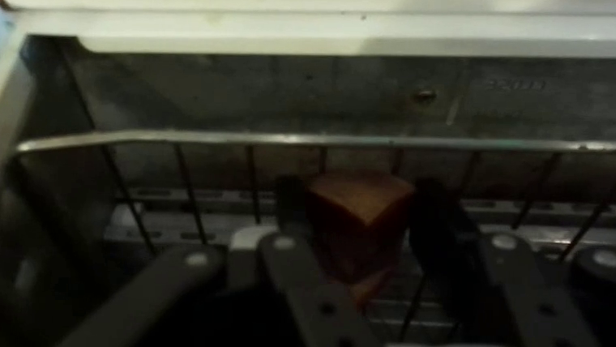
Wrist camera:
Depth estimate for point (332, 11), please. Answer in centimetres. -> 17.0
How far is it from point (74, 161) over to point (93, 233)? Answer in centimetres. -> 3.7
What's the distance from my viewpoint to point (602, 83)? Answer in centimetres. -> 20.1
